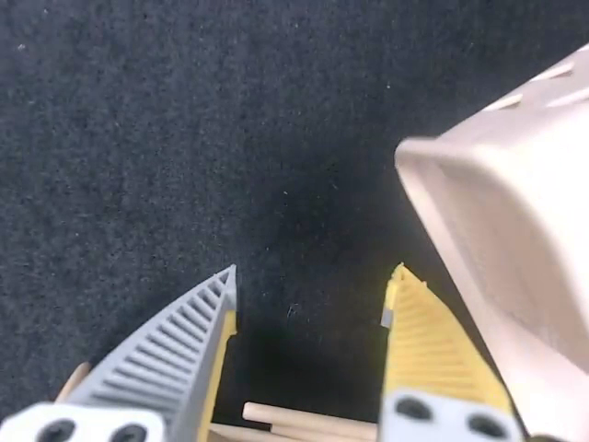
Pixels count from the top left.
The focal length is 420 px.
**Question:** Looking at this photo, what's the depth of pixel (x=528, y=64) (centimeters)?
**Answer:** 13.3 cm

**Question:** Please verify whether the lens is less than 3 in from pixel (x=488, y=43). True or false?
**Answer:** false

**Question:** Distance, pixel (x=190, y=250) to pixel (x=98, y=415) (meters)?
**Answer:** 0.071 m

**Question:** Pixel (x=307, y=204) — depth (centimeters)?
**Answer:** 13.7 cm

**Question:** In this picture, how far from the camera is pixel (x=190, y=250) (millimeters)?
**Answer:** 138 mm

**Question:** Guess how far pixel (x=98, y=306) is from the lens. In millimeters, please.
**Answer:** 140 mm

